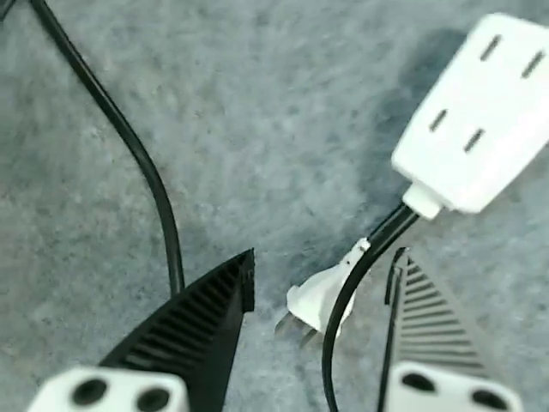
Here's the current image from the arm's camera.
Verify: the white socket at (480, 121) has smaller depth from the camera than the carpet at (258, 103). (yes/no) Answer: yes
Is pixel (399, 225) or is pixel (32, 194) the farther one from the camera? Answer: pixel (32, 194)
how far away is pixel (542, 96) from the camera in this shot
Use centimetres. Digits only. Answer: 9.4
